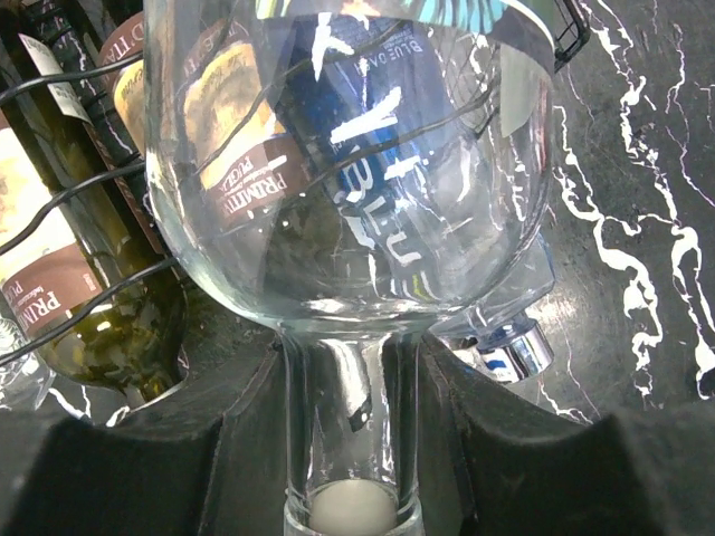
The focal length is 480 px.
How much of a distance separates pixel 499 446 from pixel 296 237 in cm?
5.4

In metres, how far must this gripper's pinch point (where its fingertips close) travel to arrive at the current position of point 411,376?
0.036

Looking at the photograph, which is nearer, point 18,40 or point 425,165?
point 425,165

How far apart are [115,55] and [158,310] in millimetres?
120

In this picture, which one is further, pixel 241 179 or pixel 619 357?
pixel 619 357

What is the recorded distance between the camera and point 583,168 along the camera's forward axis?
1.004 feet

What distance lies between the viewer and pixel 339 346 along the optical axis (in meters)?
0.110

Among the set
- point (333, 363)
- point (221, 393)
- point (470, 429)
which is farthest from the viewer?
point (333, 363)

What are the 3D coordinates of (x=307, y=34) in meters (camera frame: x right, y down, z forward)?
(-0.008, -0.039, 0.080)

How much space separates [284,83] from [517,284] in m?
0.173

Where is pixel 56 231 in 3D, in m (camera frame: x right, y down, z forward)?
(-0.134, -0.016, 0.214)

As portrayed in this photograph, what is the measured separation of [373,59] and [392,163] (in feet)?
0.059

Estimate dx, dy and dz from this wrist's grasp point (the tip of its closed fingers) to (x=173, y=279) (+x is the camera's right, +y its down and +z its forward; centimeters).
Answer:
(-9.3, -1.3, 10.1)

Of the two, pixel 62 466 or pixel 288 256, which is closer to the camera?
pixel 62 466

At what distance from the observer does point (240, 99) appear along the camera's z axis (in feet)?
0.275

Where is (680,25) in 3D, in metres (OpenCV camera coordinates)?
(0.208, -0.156, 0.308)

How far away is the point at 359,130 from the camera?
0.086m

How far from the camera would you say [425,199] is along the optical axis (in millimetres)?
93

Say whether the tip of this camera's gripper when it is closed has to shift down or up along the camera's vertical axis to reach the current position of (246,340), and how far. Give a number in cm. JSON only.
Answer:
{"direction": "down", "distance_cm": 2.6}

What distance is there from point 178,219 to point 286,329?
33 millimetres

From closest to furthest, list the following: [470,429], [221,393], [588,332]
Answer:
[470,429]
[221,393]
[588,332]

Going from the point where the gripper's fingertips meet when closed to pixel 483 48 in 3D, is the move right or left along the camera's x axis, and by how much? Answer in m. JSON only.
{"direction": "right", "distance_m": 0.025}

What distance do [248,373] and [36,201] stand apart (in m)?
0.174

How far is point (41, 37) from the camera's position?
246 millimetres

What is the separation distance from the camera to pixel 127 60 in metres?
0.215

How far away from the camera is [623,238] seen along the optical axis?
0.307m

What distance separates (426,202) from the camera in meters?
0.094
